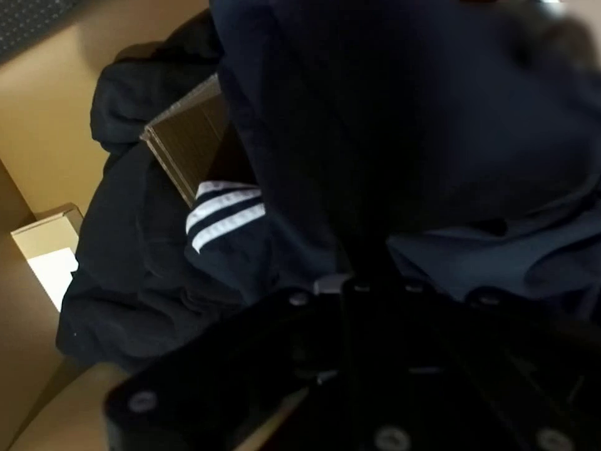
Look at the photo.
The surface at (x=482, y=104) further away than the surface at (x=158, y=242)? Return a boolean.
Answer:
false
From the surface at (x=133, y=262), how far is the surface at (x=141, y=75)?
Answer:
approximately 222 millimeters
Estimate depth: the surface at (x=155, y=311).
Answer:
approximately 544 millimeters
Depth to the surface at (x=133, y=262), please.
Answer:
approximately 559 millimeters
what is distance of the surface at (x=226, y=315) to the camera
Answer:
approximately 508 millimeters
